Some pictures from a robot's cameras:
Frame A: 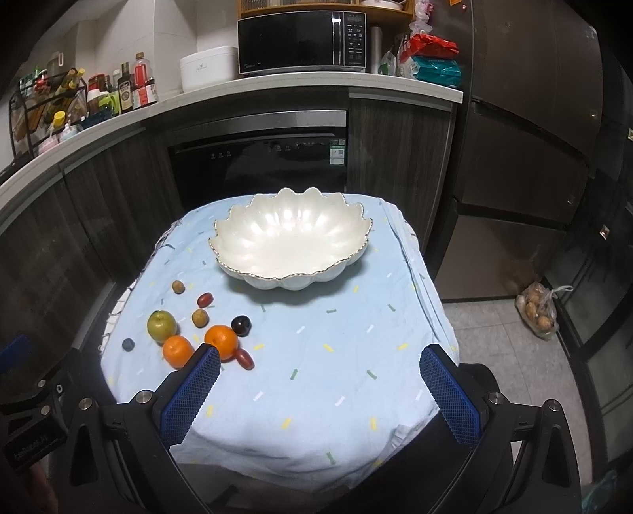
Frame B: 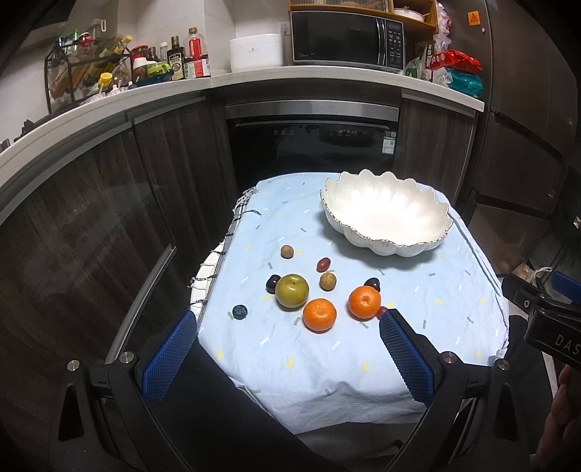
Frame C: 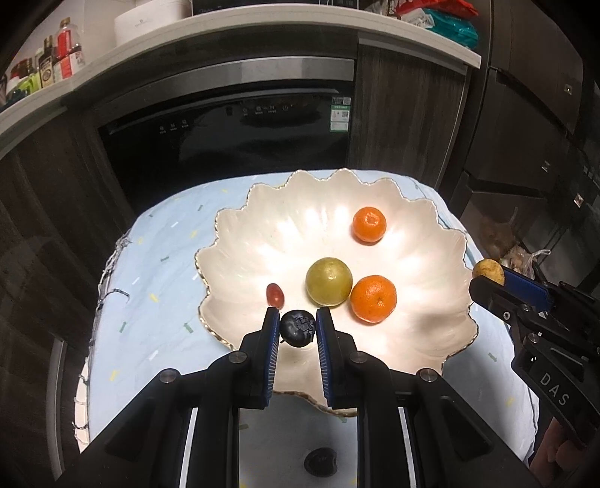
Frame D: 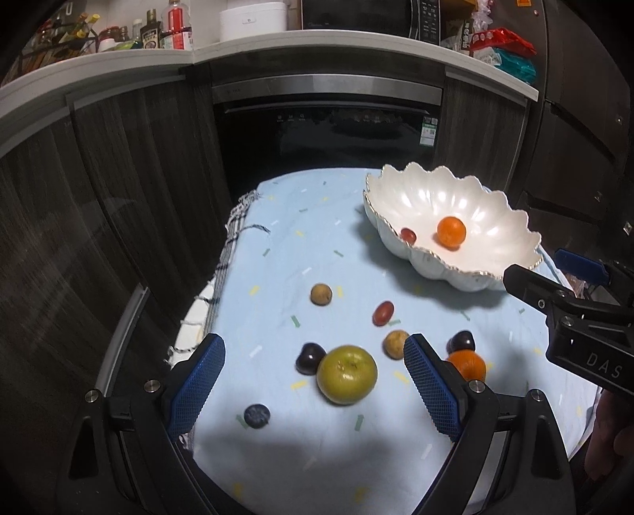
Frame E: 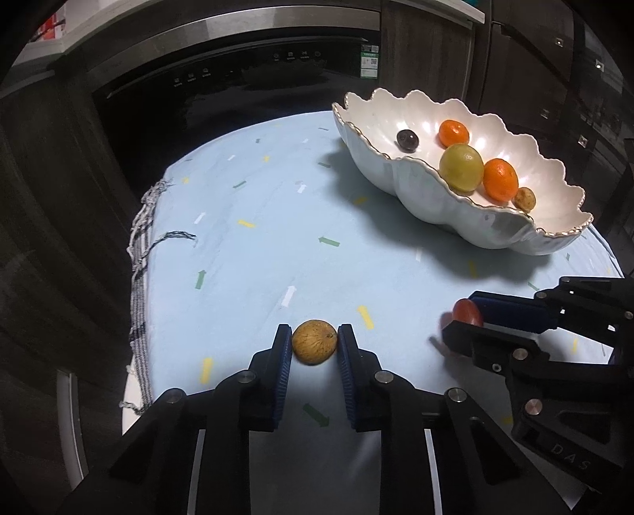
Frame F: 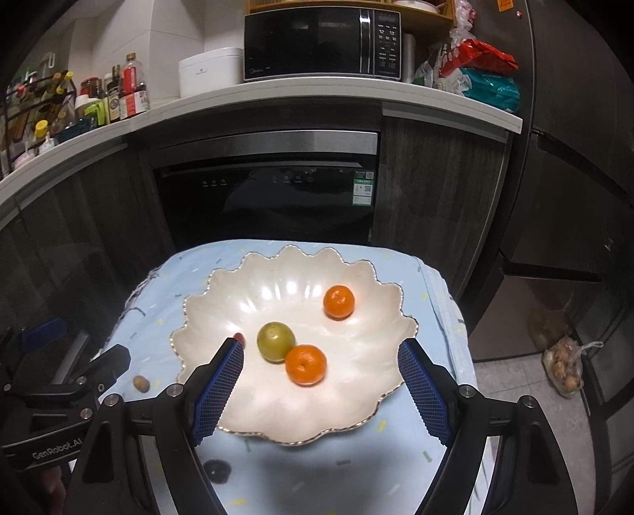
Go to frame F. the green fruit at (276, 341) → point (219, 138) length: 0.461m
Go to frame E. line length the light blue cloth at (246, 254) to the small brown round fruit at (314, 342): 0.088m
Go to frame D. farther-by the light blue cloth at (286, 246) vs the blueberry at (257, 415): 0.158m
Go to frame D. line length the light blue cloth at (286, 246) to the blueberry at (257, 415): 0.217m
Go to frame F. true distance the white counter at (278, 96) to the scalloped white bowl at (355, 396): 0.505m
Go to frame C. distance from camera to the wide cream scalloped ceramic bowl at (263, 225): 0.278m
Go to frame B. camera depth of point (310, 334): 0.284m
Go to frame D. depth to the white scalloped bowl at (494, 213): 0.332m
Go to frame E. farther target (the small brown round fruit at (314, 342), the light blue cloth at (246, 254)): The light blue cloth
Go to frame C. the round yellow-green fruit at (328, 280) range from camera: 0.212m
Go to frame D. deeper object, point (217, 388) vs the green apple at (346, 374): Point (217, 388)
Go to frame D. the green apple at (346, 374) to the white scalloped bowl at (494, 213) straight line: 0.378m
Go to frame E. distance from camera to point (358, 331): 0.133m
